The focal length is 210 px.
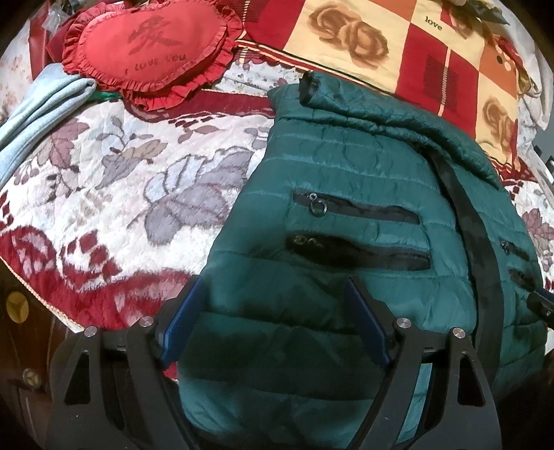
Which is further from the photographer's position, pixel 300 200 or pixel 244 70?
pixel 244 70

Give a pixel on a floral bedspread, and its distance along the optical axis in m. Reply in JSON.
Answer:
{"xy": [121, 180], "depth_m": 0.228}

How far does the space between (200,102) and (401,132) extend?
39.3cm

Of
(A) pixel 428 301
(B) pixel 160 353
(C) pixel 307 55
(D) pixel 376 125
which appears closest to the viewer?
(B) pixel 160 353

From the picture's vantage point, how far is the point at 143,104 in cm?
32.9

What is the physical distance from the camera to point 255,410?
0.089 m

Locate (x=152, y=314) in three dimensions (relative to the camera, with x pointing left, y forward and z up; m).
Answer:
(0.096, 0.138, -0.069)

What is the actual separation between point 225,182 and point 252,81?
35.2 cm

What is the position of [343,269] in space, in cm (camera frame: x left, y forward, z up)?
(-4.4, 13.0, -2.7)

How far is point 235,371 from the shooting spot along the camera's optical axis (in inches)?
3.97

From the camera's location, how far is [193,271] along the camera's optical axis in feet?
0.493

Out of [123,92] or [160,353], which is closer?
[160,353]

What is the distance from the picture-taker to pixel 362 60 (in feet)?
1.139

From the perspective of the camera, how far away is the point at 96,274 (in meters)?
0.152

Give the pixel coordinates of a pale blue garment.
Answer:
(38,114)

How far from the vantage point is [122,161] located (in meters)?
0.265

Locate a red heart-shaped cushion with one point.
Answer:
(149, 45)

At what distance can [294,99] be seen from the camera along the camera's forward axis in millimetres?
275

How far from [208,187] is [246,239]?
8.5 cm

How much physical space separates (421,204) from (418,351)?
149 mm
